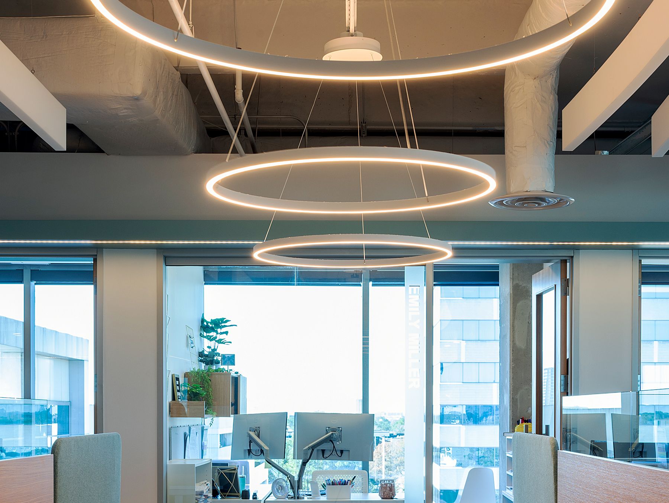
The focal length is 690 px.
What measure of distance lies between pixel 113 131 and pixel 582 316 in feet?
14.2

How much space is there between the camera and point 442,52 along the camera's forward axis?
4.63 metres

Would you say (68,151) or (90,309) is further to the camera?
(90,309)

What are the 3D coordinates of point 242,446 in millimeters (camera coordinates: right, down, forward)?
(-722, 1528, 5387)

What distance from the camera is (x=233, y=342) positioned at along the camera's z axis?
6441 mm

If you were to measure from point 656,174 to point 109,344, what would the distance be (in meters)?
4.98

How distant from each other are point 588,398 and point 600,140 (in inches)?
165

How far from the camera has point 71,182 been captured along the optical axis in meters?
5.71

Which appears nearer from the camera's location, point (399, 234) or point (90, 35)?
point (90, 35)

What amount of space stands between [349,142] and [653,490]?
4.80 m

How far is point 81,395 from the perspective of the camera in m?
8.75

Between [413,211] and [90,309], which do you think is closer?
[413,211]

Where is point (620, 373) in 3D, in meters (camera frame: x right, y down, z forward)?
(2.59, 1.11, 6.21)

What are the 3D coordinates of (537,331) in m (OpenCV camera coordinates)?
(2.17, 0.85, 7.34)

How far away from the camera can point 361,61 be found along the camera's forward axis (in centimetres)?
217

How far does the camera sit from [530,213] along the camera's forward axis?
585 centimetres

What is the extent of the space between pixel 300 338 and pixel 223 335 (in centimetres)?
72

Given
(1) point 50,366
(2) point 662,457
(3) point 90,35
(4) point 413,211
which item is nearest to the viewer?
(2) point 662,457

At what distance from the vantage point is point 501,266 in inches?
373

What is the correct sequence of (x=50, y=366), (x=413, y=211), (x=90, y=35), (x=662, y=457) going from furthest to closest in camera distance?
(x=50, y=366)
(x=413, y=211)
(x=90, y=35)
(x=662, y=457)

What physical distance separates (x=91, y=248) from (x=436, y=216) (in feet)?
10.4

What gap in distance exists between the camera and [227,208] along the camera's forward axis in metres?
5.89

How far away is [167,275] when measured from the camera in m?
6.42
